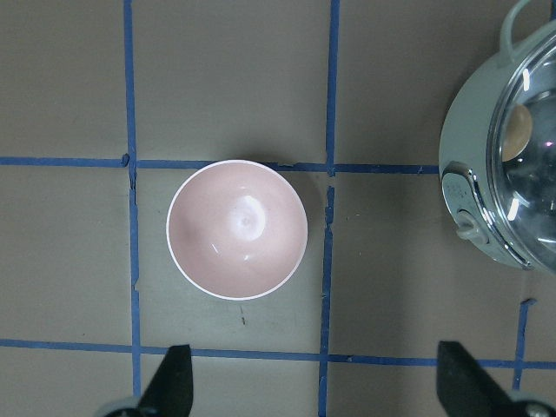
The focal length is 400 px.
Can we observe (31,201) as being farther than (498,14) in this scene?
Yes

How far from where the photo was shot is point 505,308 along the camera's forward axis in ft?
1.594

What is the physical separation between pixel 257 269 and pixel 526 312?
33.0 cm

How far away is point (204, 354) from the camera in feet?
1.681

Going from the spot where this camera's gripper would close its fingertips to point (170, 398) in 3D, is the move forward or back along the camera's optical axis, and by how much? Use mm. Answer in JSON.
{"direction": "back", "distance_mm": 41}

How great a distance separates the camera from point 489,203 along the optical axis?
354 mm

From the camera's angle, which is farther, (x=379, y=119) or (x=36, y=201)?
(x=36, y=201)

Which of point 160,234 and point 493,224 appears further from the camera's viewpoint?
point 160,234

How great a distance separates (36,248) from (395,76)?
485 mm

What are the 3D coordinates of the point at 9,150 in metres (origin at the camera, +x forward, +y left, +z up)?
(0.492, 0.334, 0.070)

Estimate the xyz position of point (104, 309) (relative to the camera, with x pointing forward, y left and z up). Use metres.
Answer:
(0.512, 0.226, -0.130)

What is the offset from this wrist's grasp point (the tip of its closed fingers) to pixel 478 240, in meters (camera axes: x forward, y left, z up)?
(0.239, -0.183, 0.026)

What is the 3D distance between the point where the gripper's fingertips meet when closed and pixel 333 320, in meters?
0.351

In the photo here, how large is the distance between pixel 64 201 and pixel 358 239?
0.364 metres

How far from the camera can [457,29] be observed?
0.449 m

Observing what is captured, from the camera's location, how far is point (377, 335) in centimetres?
49.8

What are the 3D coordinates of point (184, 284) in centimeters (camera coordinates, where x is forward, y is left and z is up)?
(50.2, 12.2, -9.6)

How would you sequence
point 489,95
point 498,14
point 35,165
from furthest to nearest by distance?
point 35,165, point 498,14, point 489,95

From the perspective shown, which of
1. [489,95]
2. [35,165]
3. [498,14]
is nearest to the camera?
[489,95]

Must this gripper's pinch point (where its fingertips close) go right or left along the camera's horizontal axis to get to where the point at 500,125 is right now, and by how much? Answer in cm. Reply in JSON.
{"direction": "right", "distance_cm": 17.4}

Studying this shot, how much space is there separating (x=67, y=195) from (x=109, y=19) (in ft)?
0.710

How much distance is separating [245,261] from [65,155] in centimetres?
25.5

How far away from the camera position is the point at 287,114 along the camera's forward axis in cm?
47.1

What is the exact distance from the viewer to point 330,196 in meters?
0.480

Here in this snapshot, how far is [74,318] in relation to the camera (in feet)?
1.689

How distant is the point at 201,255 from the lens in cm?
46.5

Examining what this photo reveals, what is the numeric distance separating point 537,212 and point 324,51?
0.290 meters
